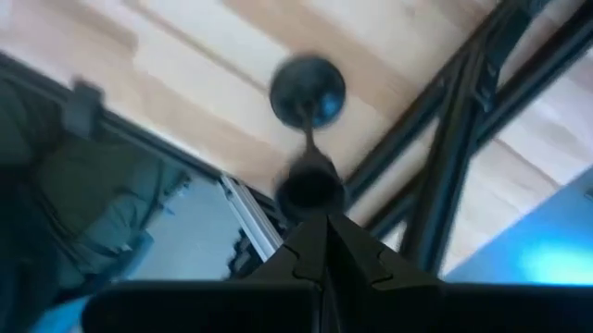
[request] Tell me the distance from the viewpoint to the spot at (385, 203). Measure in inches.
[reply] approx. 12 in
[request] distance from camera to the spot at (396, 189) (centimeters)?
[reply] approx. 30 cm
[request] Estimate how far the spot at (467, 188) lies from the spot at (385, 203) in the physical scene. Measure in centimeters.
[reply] approx. 9 cm
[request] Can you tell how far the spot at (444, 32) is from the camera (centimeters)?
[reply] approx. 23 cm
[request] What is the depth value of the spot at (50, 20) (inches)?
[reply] approx. 10 in
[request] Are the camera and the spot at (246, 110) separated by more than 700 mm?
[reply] no
